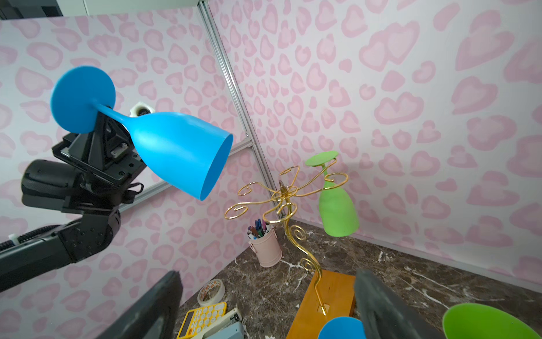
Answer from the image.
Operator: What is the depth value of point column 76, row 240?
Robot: roughly 31.0cm
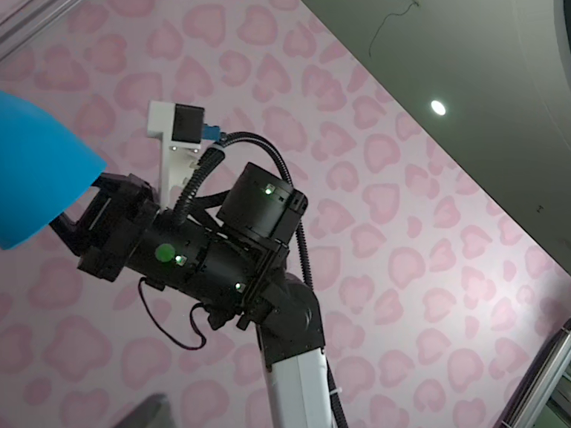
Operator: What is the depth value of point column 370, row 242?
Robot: roughly 89.9cm
